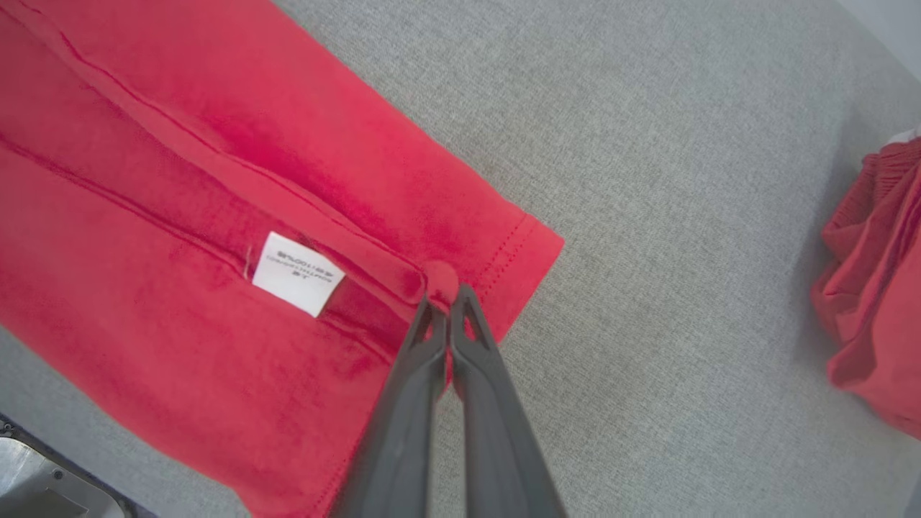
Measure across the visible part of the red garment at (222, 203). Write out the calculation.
Real size ≈ 15.6 cm
Edge pixels: (76, 383), (338, 61)
Size in pixels = √((338 - 76)² + (383 - 61)²) = 415 px
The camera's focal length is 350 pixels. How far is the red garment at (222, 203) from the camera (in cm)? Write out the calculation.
Depth = focal length × real size / size in pixels = 350 × 15.6 / 415 = 13.2 cm
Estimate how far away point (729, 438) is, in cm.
17.0
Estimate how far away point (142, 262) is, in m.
0.125
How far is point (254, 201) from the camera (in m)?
0.121
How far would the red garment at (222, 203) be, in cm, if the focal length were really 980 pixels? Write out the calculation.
Depth = focal length × real size / size in pixels = 980 × 15.6 / 415 = 36.8 cm
